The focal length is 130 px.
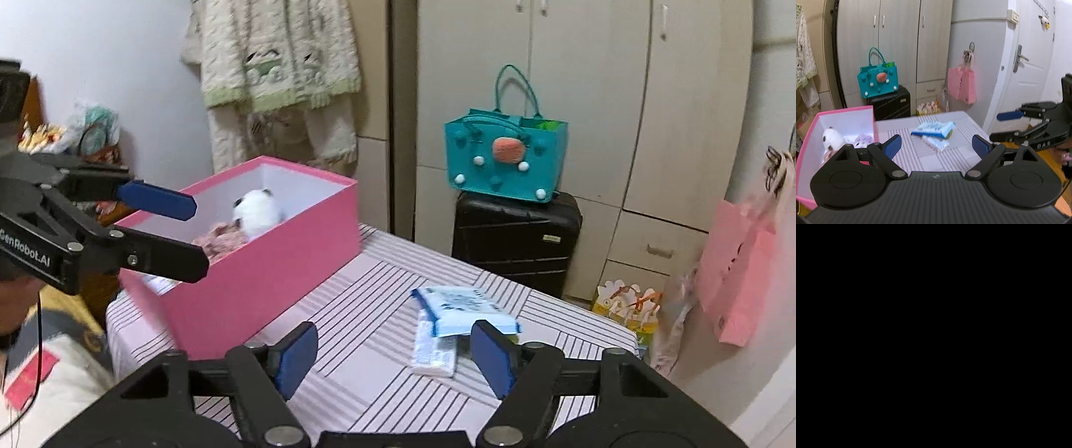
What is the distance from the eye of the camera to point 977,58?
0.95 metres

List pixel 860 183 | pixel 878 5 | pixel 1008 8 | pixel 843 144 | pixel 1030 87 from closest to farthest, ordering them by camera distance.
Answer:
pixel 860 183
pixel 843 144
pixel 1008 8
pixel 878 5
pixel 1030 87

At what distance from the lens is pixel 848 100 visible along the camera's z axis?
0.96m

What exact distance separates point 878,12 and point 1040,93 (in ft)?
6.16

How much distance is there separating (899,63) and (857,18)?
1.838ft

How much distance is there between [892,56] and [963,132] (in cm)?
89.5

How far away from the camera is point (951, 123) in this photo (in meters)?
0.42

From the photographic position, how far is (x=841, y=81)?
34.46 inches

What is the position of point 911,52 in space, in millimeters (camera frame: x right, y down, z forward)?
(-210, -490, 1081)

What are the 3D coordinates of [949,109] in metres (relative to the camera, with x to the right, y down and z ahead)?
(0.163, 0.036, 1.446)

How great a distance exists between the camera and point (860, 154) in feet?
0.26

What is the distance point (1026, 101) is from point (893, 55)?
1.38 meters

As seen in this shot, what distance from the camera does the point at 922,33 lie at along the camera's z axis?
1.04 meters

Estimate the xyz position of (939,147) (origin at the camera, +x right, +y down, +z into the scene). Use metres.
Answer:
(0.012, 0.122, 0.366)

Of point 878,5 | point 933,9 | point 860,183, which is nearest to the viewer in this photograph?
point 860,183

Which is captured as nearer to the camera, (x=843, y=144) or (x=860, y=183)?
(x=860, y=183)

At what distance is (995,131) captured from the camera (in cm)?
114.6

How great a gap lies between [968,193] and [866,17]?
1.14 meters

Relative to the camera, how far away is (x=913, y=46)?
1062mm

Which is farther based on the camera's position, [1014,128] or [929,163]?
[1014,128]

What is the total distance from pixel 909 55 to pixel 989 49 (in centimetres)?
68.1

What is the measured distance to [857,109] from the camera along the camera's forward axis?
0.34 m

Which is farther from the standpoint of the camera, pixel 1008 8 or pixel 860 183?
pixel 1008 8
